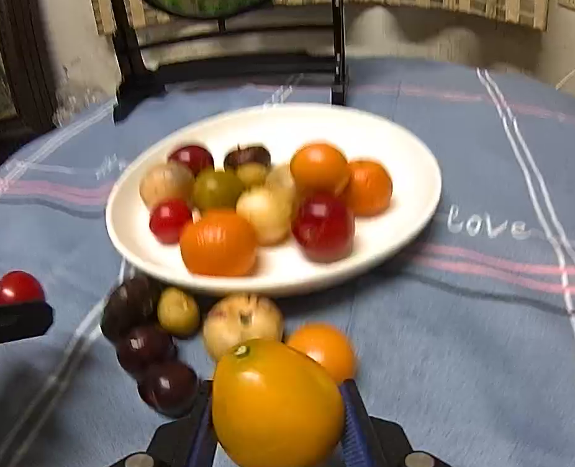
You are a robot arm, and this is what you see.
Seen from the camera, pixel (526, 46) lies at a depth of 34.0 in.
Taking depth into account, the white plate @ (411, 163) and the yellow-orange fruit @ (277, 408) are 10.1 in apart.
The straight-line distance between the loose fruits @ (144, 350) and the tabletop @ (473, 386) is 6.7 in.
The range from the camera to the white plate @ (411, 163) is 11.7 in.
